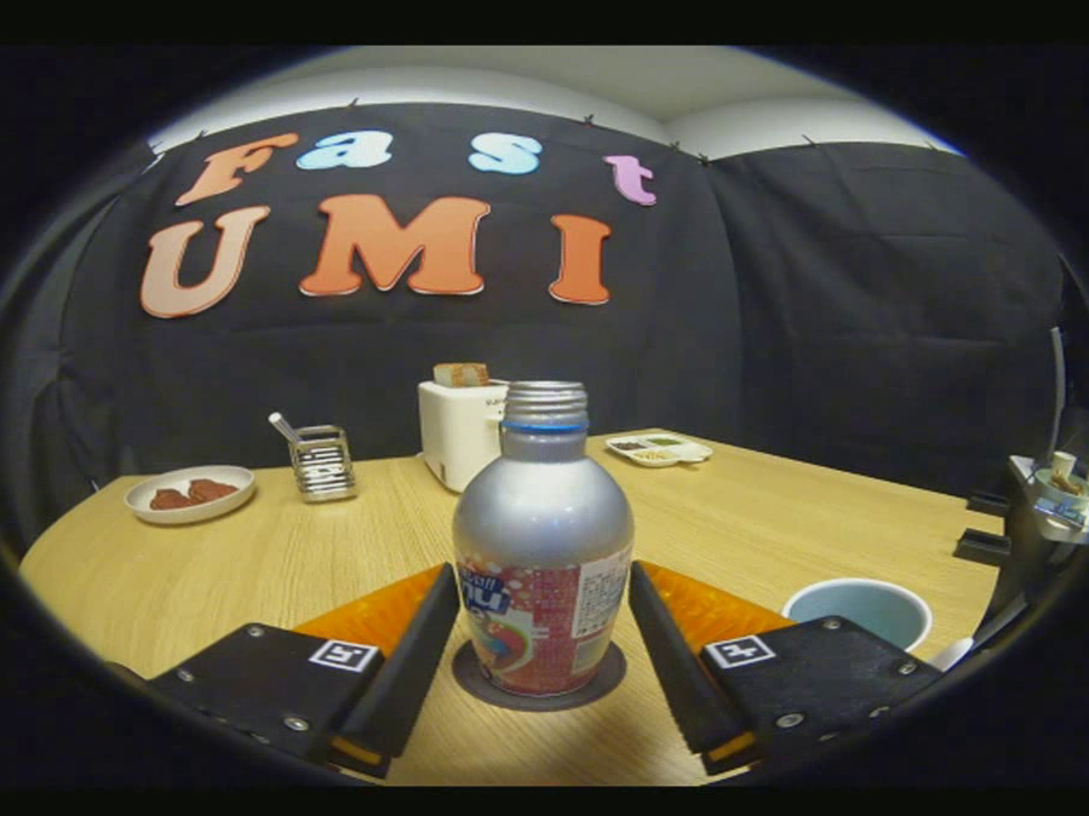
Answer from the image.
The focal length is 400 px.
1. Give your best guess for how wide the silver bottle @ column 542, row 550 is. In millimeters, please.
60
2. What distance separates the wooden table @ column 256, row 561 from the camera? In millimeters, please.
260
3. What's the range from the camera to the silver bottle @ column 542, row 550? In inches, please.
4.6
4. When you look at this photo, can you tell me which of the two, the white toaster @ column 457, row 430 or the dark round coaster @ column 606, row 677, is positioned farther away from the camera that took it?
white toaster
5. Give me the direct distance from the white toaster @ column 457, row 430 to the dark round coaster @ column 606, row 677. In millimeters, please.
355
